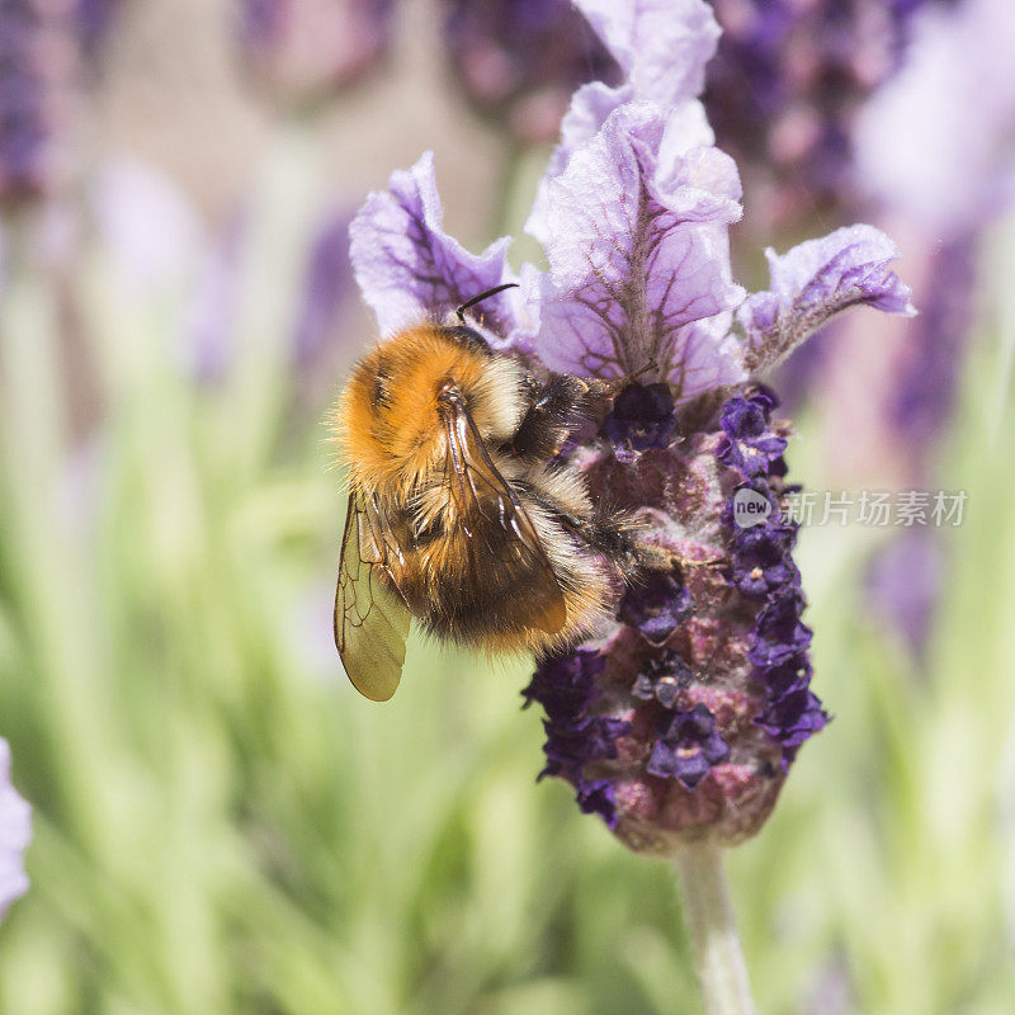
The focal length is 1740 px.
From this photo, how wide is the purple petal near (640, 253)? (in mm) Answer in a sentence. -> The width across the purple petal near (640, 253) works out to 7 mm.
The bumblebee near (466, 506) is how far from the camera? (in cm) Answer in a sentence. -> The range from the camera to the bumblebee near (466, 506) is 6.8 cm.
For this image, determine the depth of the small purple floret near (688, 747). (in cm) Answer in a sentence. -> The camera sees the small purple floret near (688, 747) at a depth of 7.2 cm.
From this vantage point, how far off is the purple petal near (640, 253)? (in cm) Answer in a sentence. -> The distance between the lens and the purple petal near (640, 253) is 6.9 cm.
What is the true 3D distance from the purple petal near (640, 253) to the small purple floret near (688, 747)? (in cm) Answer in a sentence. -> Between the purple petal near (640, 253) and the small purple floret near (688, 747), the distance is 2.0 cm.
